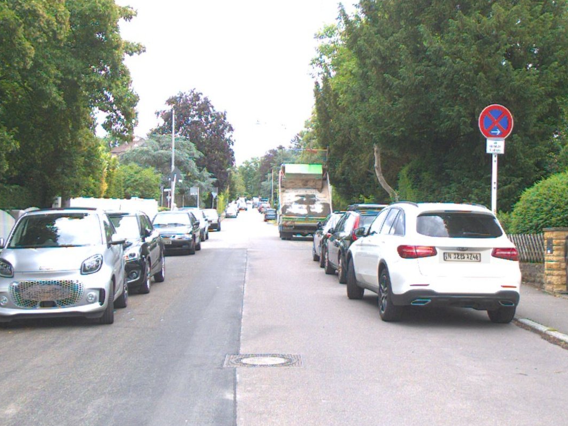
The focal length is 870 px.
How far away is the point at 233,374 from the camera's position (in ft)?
25.9

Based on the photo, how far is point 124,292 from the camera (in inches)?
526

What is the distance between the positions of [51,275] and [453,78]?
1576 cm

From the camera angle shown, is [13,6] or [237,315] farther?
[13,6]

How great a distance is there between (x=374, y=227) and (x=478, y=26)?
1164cm

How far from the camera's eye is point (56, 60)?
60.5 ft

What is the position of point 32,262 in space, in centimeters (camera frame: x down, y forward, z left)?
(63, 1148, 334)

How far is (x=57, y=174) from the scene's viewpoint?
25.2 meters

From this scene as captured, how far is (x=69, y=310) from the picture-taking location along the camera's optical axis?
1141 cm

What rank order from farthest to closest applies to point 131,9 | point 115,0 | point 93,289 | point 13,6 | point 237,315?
point 131,9 > point 115,0 > point 13,6 > point 237,315 > point 93,289

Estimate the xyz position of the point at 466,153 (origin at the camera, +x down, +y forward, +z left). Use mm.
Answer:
(-1756, 26698, -5608)

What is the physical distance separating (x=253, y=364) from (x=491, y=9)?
20543 millimetres

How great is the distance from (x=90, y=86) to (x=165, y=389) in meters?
12.6

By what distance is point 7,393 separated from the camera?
7434mm

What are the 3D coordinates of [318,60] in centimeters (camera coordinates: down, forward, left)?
(-591, 3509, -141)

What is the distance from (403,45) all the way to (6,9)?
1553cm

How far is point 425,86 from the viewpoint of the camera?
96.7 feet

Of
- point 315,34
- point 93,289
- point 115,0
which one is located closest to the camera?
point 93,289

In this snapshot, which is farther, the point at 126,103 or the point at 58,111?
the point at 58,111

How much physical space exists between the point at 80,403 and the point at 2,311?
488cm

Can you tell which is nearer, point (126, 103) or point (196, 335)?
point (196, 335)

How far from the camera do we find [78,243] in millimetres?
11974

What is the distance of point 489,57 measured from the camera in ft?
87.6
